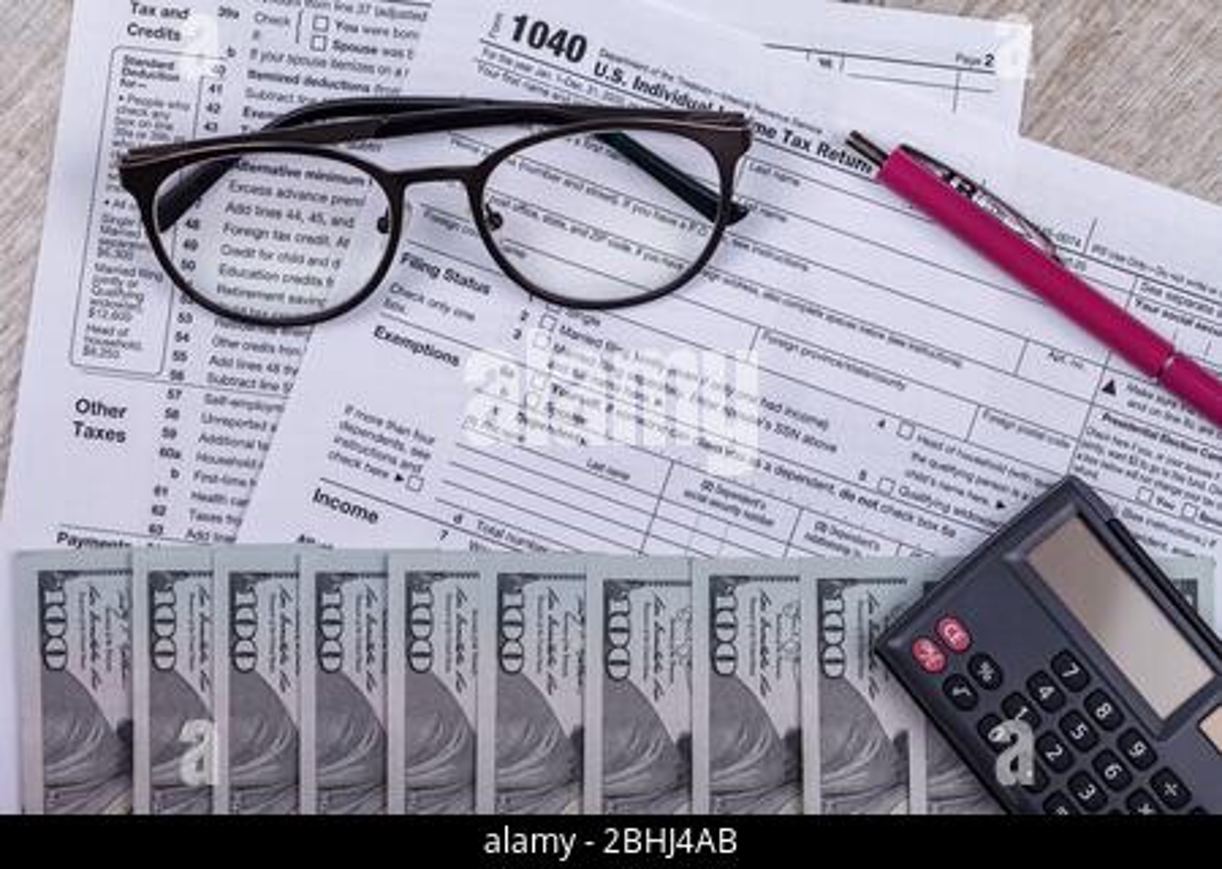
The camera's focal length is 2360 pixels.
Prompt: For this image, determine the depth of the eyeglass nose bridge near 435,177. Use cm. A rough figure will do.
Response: about 53 cm

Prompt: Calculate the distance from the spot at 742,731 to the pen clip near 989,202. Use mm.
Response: about 134 mm

